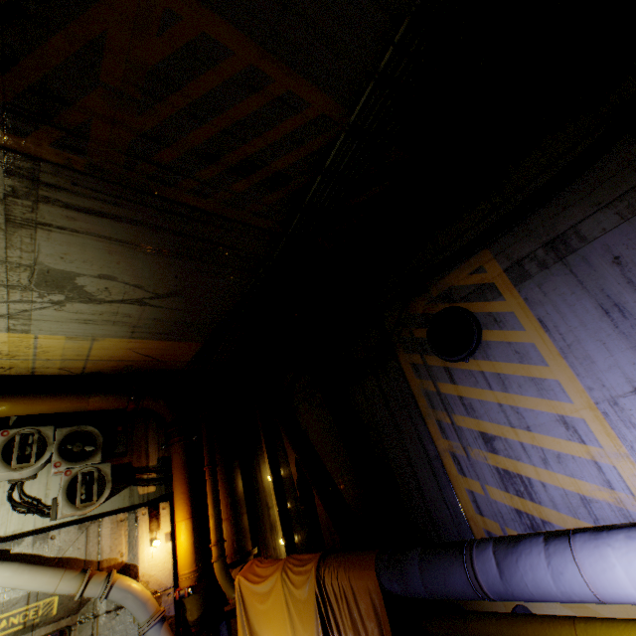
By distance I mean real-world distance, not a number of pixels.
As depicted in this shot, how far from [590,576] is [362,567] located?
2.60 meters

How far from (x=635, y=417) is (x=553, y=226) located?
230cm

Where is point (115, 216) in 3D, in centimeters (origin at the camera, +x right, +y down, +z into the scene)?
(-269, -136, 423)

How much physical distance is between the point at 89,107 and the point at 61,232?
1824mm

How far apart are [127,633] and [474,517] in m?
6.56

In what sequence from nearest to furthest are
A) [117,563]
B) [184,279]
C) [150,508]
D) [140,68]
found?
[140,68] < [184,279] < [117,563] < [150,508]

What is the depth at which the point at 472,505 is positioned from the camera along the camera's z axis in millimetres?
4344

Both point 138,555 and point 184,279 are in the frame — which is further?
point 138,555

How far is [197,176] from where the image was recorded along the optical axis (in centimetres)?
407

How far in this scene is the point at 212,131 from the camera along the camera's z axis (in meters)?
3.66

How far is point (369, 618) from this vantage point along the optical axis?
397cm

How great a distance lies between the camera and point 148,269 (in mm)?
5223

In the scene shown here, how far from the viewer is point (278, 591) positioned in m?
5.25

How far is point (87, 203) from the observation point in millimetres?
3977

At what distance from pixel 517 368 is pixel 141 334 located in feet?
22.5

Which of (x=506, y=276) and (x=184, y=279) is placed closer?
(x=506, y=276)

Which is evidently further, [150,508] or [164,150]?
[150,508]

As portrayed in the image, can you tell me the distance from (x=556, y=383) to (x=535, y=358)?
0.36 m

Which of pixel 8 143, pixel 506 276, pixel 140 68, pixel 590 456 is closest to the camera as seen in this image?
pixel 140 68

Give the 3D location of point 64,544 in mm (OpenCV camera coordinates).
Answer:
(-4738, 4218, 5934)

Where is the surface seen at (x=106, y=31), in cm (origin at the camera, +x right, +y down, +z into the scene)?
(-181, -246, 272)

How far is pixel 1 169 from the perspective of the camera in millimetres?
3396

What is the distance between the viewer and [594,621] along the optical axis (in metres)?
2.61
